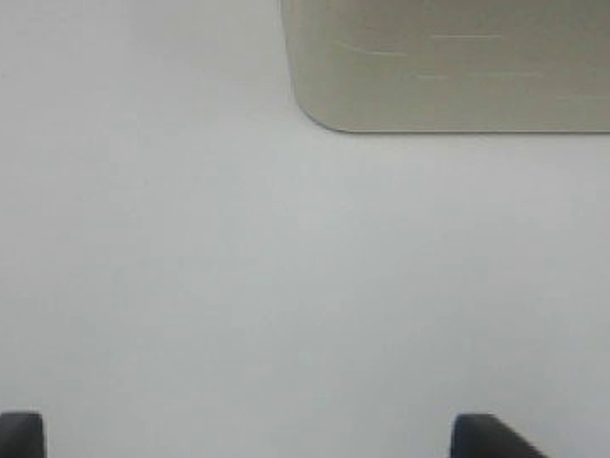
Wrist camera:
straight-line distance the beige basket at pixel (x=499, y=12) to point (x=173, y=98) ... 16.2 centimeters
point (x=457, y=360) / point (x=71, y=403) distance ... 15.9 centimeters
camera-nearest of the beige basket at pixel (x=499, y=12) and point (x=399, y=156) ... the beige basket at pixel (x=499, y=12)
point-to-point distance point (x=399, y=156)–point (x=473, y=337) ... 9.8 centimeters
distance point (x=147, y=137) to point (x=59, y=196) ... 5.2 centimeters
